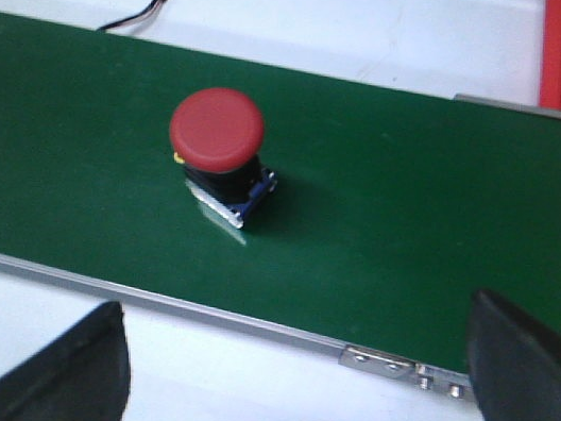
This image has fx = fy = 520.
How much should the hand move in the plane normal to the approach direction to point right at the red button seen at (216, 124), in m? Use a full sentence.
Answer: Aligning the claw with the red button seen at (216, 124) in the gripper's frame takes 0.032 m left and 0.024 m up.
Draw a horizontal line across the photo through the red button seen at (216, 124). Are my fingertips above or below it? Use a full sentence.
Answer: In the photo, the fingertips are below the red button seen at (216, 124).
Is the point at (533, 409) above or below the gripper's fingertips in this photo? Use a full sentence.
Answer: The point at (533, 409) appears below the gripper's fingertips in the photo.
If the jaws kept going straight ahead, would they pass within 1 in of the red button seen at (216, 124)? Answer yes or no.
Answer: no
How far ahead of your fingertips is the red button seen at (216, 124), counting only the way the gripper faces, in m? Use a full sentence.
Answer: The fingertips would draw even with the red button seen at (216, 124) after a forward move of 0.106 m.
